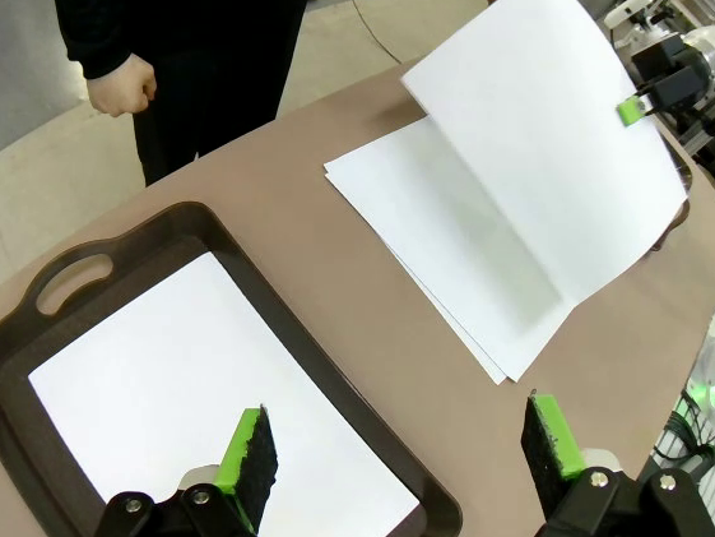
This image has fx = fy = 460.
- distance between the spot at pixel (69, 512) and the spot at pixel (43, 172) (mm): 1444
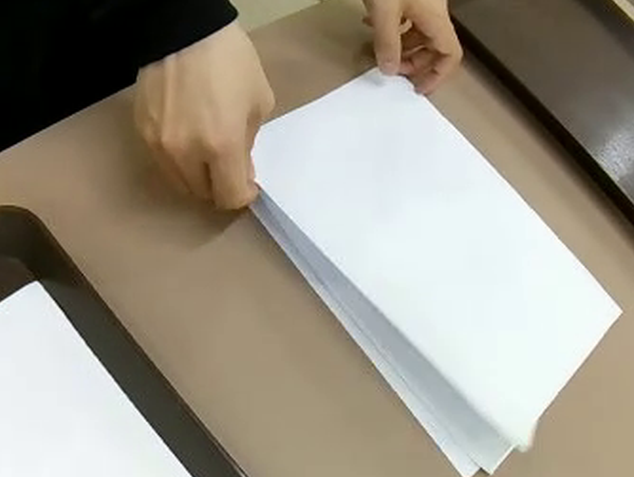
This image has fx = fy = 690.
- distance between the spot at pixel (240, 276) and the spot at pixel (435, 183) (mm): 191
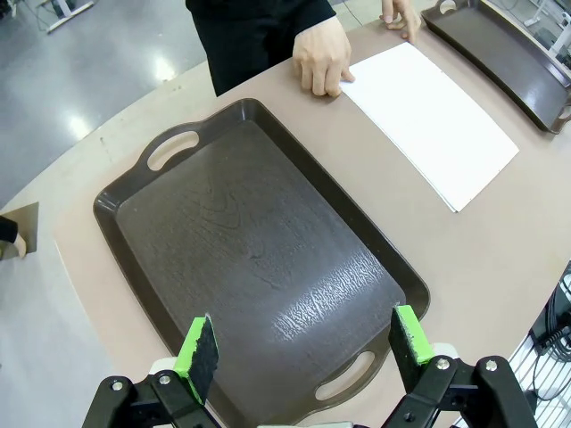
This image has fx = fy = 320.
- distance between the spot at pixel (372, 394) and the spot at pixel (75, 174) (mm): 1718
